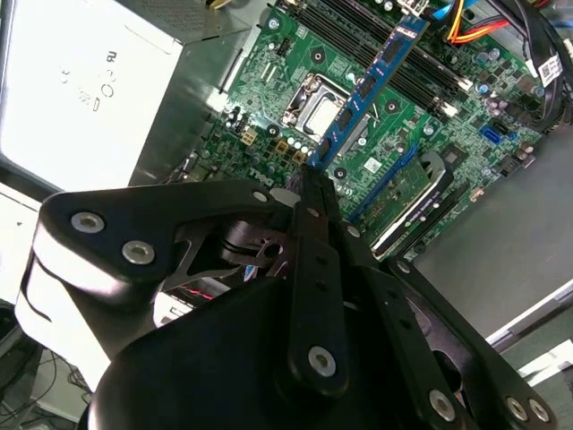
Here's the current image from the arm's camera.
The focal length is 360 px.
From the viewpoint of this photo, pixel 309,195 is 0.134 metres away.
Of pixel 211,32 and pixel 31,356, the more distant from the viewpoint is pixel 31,356.
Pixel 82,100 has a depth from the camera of 0.183 metres.
